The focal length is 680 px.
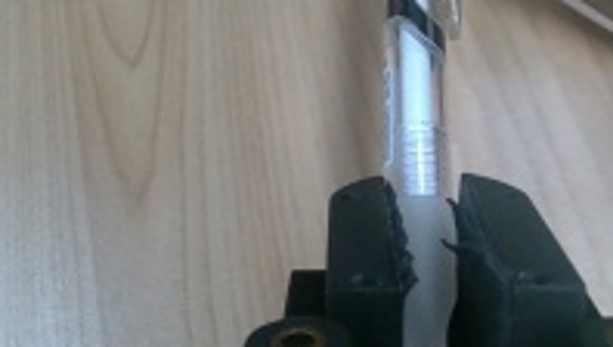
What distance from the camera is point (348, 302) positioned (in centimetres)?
7.2

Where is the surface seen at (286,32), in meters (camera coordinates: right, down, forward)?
(-0.005, -0.037, 0.182)

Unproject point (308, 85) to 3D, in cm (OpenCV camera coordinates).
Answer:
(0.1, -2.2, 17.4)

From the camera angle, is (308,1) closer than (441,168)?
No

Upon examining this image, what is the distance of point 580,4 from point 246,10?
87 millimetres

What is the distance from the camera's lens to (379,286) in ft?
0.238

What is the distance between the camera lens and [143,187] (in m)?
0.167

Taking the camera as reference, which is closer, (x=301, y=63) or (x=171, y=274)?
(x=171, y=274)

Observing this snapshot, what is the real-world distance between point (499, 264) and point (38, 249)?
124 mm

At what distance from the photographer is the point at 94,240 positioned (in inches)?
6.41

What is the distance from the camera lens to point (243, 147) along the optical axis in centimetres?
16.8

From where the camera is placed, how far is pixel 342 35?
0.179 metres

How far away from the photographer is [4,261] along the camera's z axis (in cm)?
16.4

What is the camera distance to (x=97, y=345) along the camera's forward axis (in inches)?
5.97

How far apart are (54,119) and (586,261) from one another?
0.444 feet

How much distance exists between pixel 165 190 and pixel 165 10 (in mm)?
54

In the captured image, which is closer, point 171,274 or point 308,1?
point 171,274

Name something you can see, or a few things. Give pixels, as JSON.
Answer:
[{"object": "clear plastic pen", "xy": [416, 57]}]
